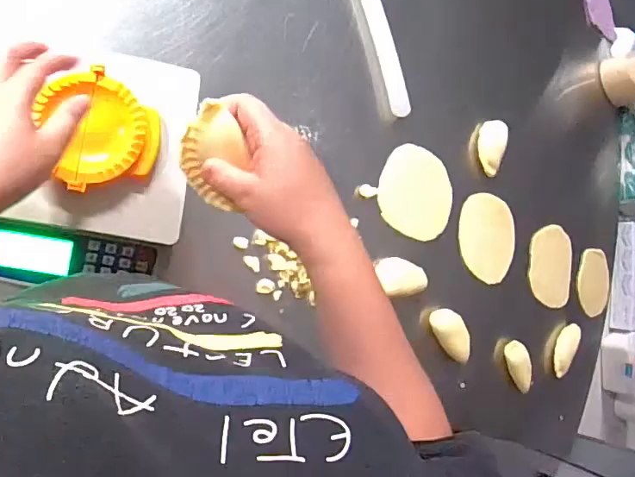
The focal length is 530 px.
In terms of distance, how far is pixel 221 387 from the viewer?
21.9 centimetres

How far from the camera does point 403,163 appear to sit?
2.220 ft

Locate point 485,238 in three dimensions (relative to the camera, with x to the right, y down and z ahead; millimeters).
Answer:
(250, -6, 747)

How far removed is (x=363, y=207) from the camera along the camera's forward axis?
652 mm

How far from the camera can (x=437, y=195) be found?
70.1 centimetres

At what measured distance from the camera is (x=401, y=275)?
0.65 metres

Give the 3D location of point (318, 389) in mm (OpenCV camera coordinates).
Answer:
(3, 66, 231)

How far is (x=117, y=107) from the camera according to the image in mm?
427

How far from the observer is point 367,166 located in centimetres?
65.7

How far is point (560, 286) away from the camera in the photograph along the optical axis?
85.1 cm

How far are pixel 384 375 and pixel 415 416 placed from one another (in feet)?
0.15

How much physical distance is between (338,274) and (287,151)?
0.283 ft

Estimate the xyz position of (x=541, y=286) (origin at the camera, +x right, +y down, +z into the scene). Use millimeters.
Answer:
(384, 64, 826)

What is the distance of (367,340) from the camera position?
1.176ft

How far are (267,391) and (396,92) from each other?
53.5 centimetres
